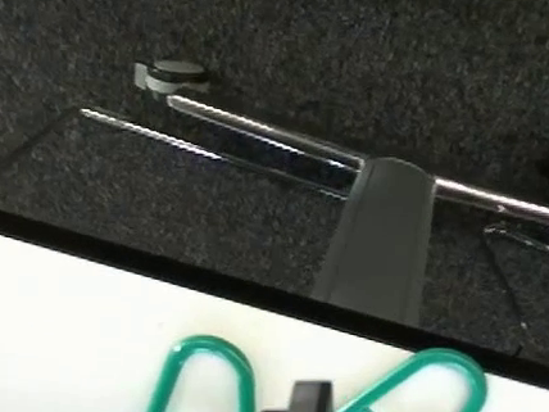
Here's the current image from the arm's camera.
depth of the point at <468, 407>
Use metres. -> about 0.424 m
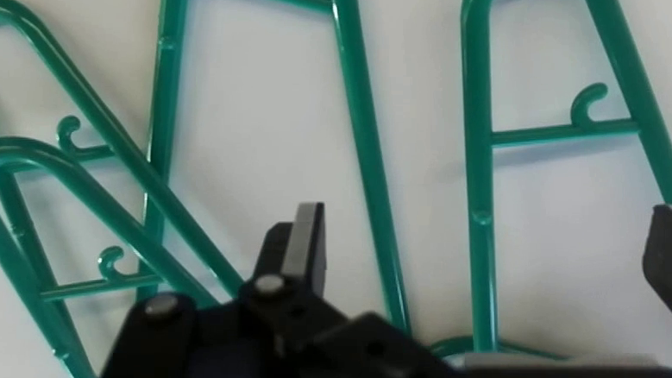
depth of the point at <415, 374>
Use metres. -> about 0.088 m
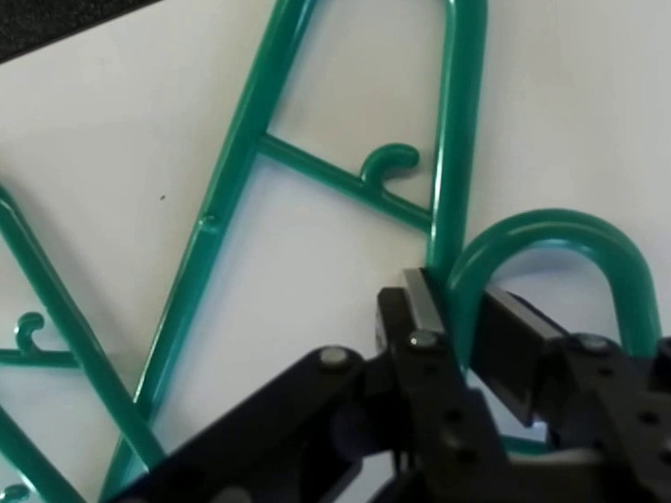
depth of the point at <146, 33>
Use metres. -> about 0.154 m
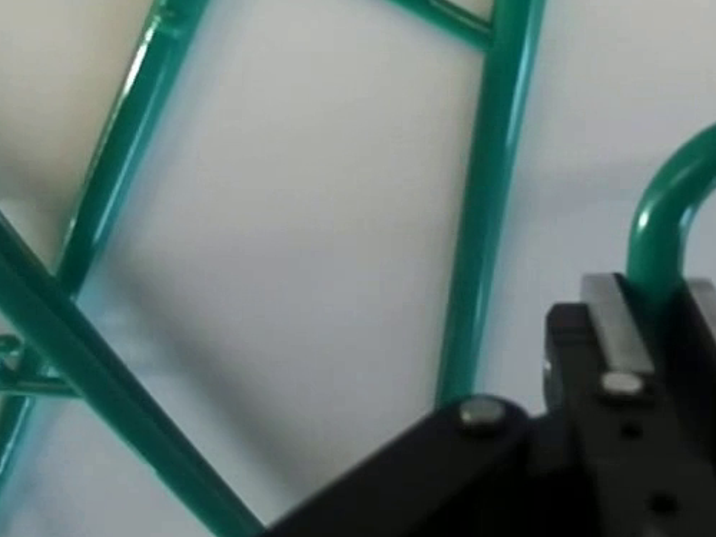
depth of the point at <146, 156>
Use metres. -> about 0.206 m
